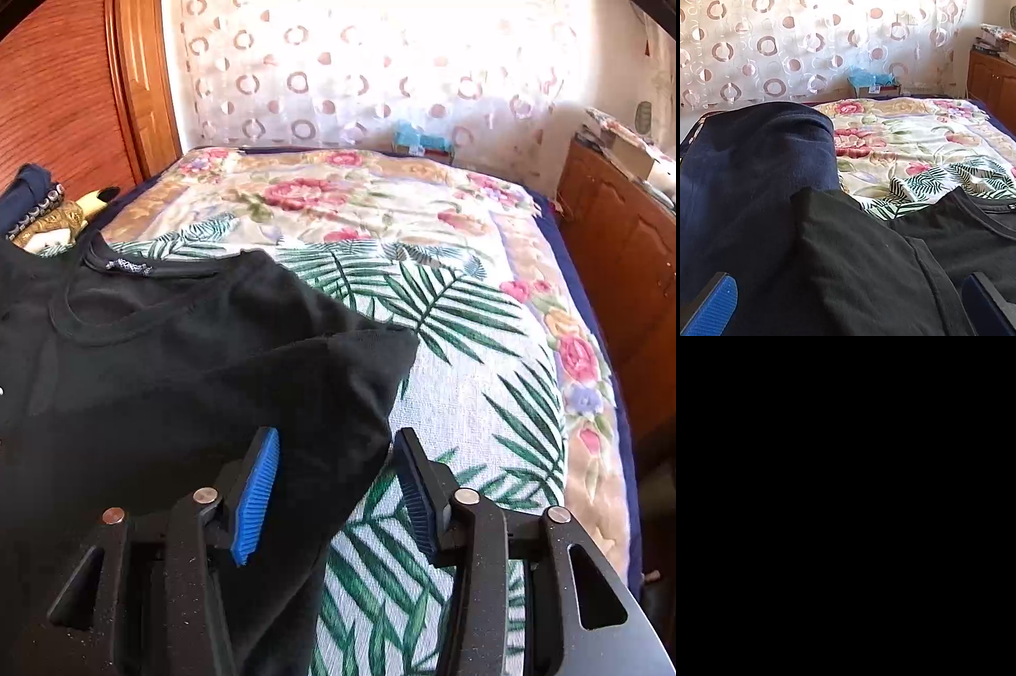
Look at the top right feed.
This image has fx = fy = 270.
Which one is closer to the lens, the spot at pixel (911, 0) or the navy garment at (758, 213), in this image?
the navy garment at (758, 213)

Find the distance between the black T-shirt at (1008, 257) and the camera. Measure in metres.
around 0.218 metres

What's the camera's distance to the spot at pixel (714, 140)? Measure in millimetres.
around 248 millimetres

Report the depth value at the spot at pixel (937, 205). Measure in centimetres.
around 28.3 centimetres

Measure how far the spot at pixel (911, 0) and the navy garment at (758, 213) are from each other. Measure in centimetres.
around 192.6 centimetres

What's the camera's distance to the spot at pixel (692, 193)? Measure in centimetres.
around 19.9 centimetres

